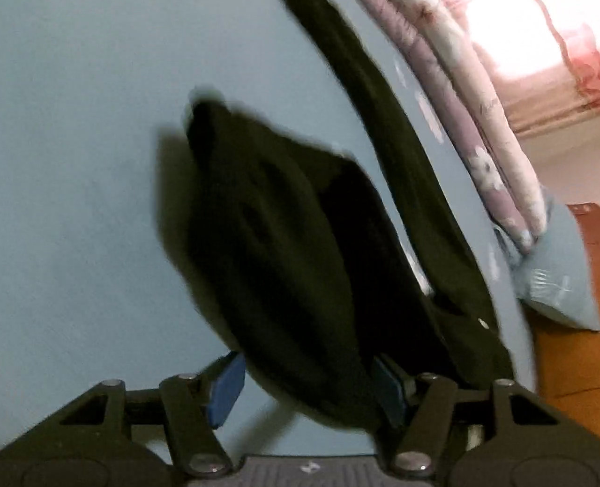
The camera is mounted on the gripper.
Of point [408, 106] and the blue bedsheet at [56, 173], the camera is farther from point [408, 106].
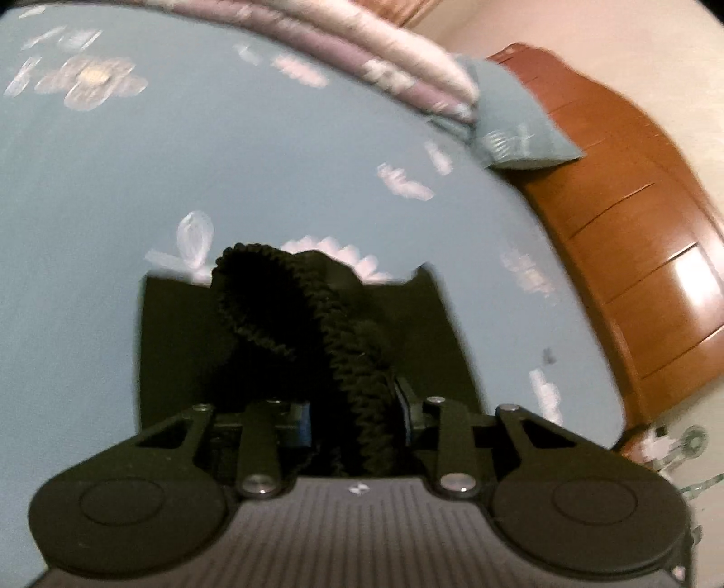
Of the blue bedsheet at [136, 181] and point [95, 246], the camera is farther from the blue bedsheet at [136, 181].
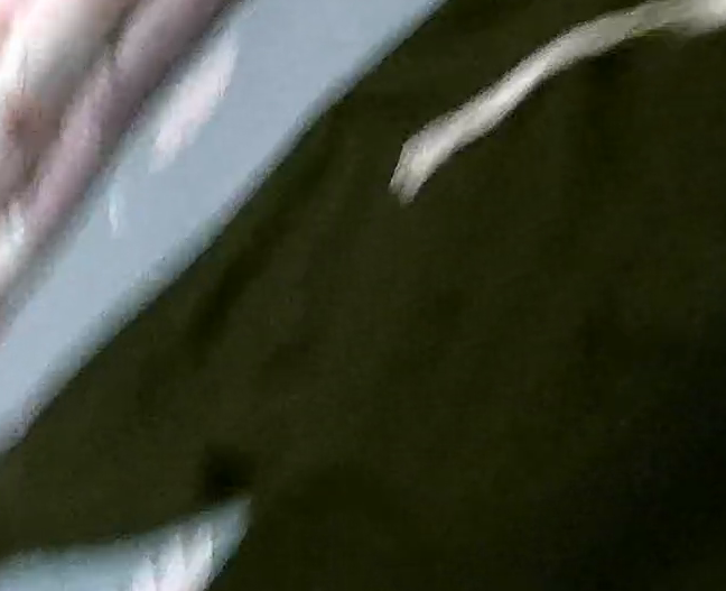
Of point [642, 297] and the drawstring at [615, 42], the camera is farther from the drawstring at [615, 42].
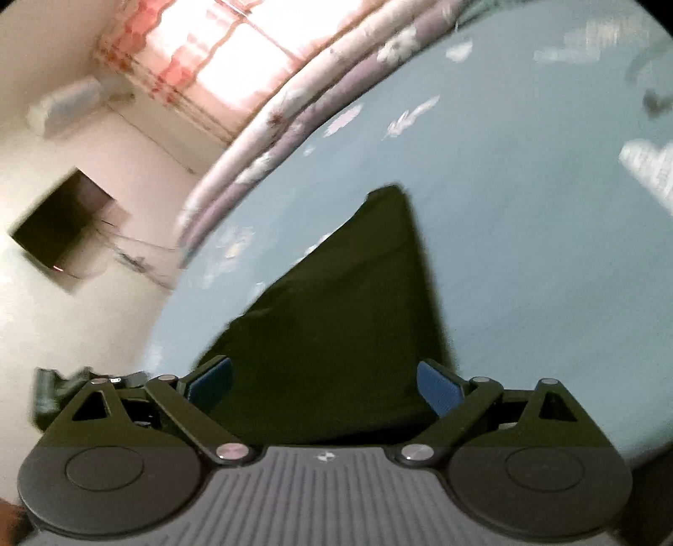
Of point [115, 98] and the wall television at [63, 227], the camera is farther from point [115, 98].
